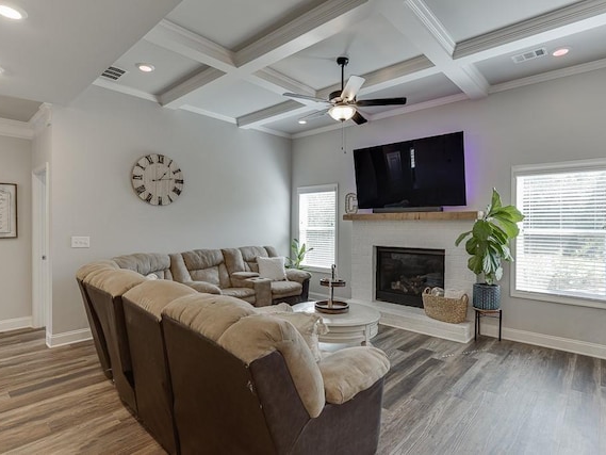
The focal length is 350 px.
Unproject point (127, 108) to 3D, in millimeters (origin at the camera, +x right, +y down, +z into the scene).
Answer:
(-2307, -1570, 4647)

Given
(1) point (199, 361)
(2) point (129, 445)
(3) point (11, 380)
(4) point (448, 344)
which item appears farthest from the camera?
(4) point (448, 344)

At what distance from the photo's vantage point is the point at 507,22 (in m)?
3.06

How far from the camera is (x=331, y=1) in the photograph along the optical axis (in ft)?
9.00

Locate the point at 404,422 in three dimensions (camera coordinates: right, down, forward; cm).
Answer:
(73, 140, 250)

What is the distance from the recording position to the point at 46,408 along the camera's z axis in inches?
108

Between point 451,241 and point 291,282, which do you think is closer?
point 451,241

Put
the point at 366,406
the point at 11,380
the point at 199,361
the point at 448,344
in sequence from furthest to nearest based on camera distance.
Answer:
the point at 448,344, the point at 11,380, the point at 366,406, the point at 199,361

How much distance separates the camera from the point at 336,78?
431 centimetres

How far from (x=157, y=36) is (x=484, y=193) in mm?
4123

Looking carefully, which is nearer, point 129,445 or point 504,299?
point 129,445

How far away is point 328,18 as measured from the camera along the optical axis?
2786 millimetres

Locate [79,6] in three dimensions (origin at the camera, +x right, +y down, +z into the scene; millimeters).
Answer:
(-1343, -1326, 2129)

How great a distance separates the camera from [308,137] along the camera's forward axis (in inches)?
261

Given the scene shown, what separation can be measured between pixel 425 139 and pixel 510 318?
101 inches

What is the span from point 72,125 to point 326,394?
430 centimetres

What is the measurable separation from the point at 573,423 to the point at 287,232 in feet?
16.8

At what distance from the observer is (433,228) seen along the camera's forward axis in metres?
4.84

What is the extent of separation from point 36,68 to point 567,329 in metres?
5.90

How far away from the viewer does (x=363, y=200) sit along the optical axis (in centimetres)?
563

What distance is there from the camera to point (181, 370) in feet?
5.62

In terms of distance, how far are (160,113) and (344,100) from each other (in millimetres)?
2816

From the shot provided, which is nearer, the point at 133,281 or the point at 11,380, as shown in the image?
the point at 133,281
